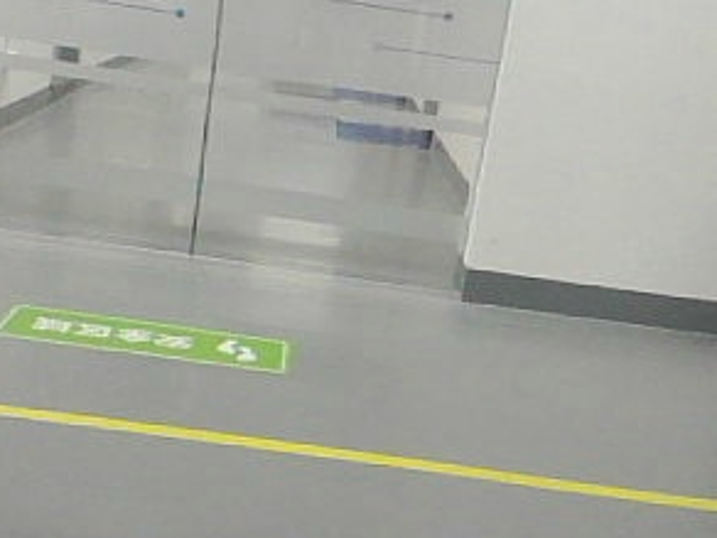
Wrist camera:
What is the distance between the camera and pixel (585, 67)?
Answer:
3.91 m.
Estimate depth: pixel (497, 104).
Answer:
3.93 m.
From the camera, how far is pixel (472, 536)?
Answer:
2.33 m.
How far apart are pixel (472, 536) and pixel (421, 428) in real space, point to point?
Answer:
0.53 m.
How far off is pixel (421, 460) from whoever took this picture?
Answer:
2.65 m.
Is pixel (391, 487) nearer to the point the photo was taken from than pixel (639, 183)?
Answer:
Yes.
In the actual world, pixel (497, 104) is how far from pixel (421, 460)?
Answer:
1.62 m.
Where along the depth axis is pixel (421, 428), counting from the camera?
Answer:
2.84 m.
